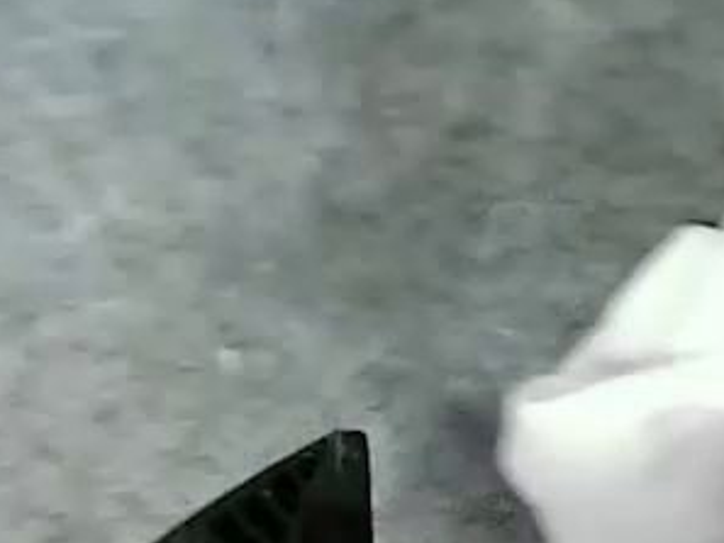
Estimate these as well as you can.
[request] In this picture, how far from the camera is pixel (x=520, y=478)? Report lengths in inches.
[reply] It's 5.4 in away.
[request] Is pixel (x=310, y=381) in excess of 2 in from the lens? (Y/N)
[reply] Y
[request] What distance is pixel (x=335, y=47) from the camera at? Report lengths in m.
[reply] Approximately 0.120 m.
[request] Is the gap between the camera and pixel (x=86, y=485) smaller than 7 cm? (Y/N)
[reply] N
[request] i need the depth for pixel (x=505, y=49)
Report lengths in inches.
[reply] Approximately 4.7 in.
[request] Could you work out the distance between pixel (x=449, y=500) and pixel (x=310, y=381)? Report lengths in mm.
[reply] Roughly 24 mm in a straight line.
